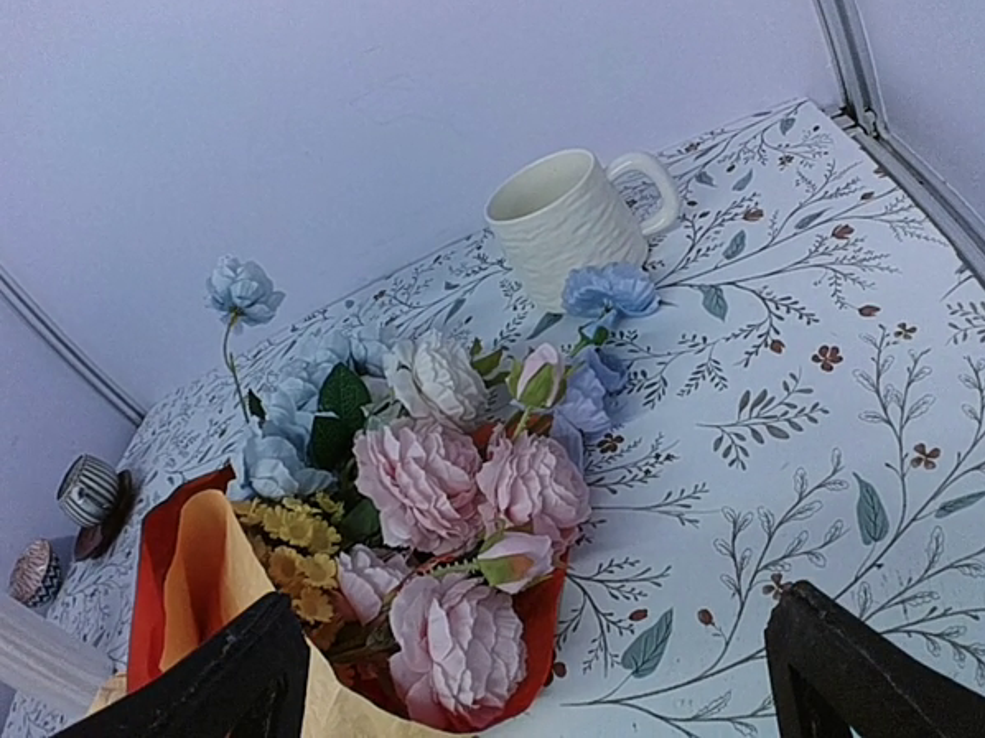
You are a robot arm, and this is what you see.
With y measured upward from the image's bottom edge, is the y of the bouquet located at <407, 491> less than the y of the cream mug located at <557, 218>? Answer: yes
Ranked by vertical place in the image, with rank 1 nearest the top edge, which of the cream mug located at <557, 218> or the bouquet located at <407, 491> has the lower-numbered rank? Answer: the cream mug
After turning this image a quarter turn counterclockwise, is the cream mug located at <557, 218> above or below the bouquet located at <407, 491>? Answer: above
